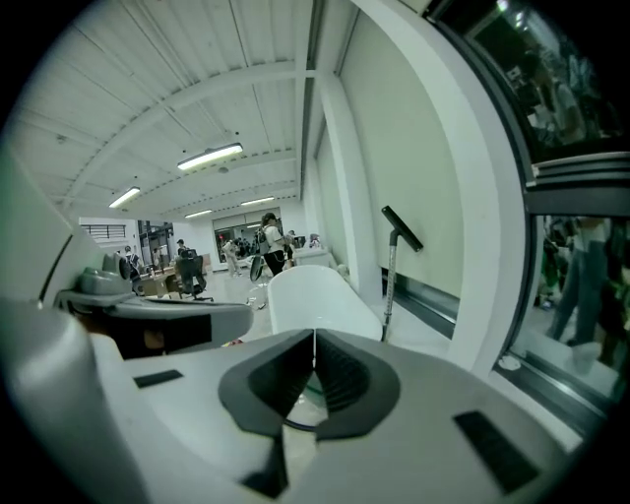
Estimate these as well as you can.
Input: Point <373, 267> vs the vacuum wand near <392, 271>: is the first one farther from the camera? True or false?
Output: True.
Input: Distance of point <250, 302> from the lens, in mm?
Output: About 2594 millimeters.
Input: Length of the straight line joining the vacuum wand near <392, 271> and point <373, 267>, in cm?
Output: About 43.4 centimeters.
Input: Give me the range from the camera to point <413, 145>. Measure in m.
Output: About 0.507 meters.
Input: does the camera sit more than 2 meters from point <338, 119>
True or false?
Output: False.
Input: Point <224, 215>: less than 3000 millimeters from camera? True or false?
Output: False.
